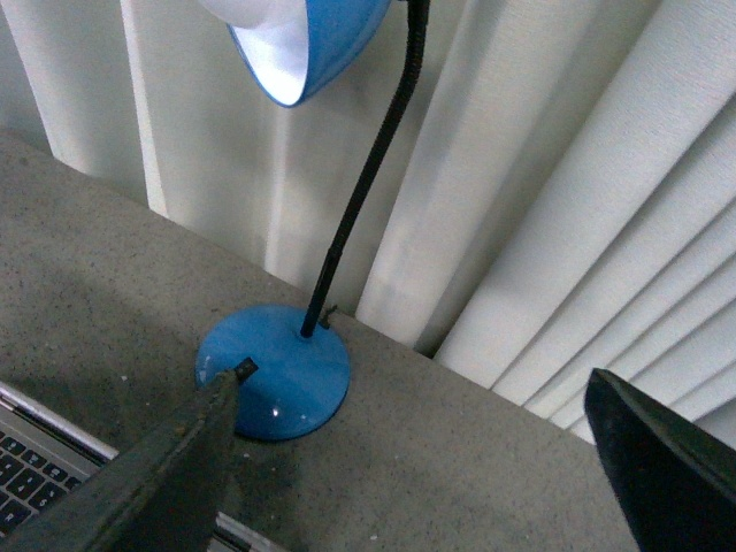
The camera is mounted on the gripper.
Before approaching the laptop, how far must I move horizontally and vertically to be lined up? (Unit: centimetres) Tell me briefly. -> Approximately 23.6 centimeters to the left and 20.1 centimeters down.
Give the vertical distance between the gripper's pointing direction and the blue lamp in the hand-mounted camera view. (Unit: centimetres) Tell me briefly. -> 6.0 centimeters up in the tool frame.
Along the line the hand is pointing, how far ahead of the fingertips does the laptop lie? (Unit: centimetres) Tell me briefly. -> 14.1 centimeters.
how far is the blue lamp off the gripper centerline, left or right? (Unit: centimetres) Tell me briefly. -> 4.0 centimeters to the left, approximately.
